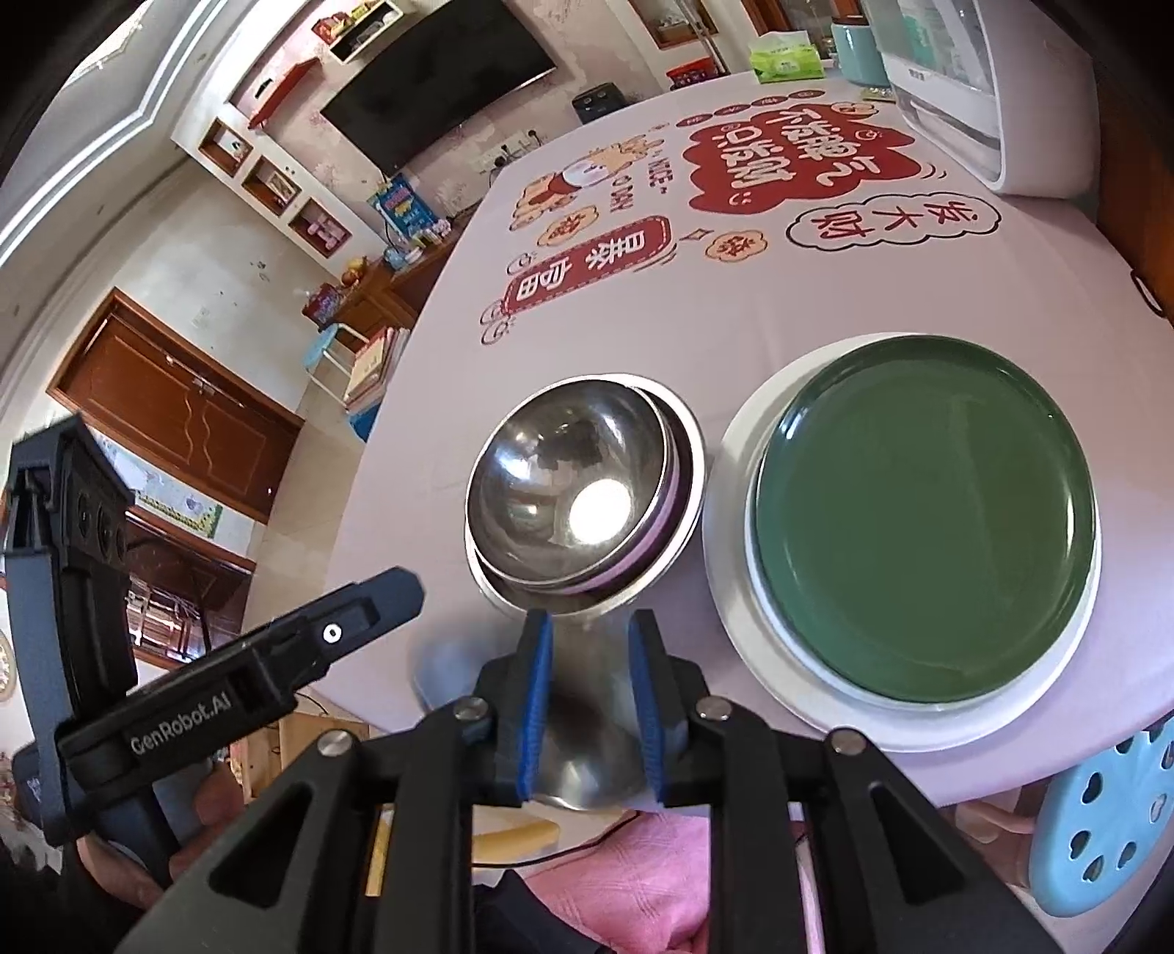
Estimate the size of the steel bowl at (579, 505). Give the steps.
True size ~ 12.0 cm
Edge pixels: (501, 579), (634, 389)
Size in the image = sqrt((634 - 501)**2 + (579 - 389)**2) = 232 px
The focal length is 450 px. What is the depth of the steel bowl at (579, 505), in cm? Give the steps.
Depth = focal length * true size / size in the image = 450 * 12.0 / 232 = 23.3 cm
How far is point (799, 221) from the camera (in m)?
0.312
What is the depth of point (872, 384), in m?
0.187
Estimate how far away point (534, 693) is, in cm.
8.7
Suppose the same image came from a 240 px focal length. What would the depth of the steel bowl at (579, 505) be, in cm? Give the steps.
Depth = focal length * true size / size in the image = 240 * 12.0 / 232 = 12.4 cm
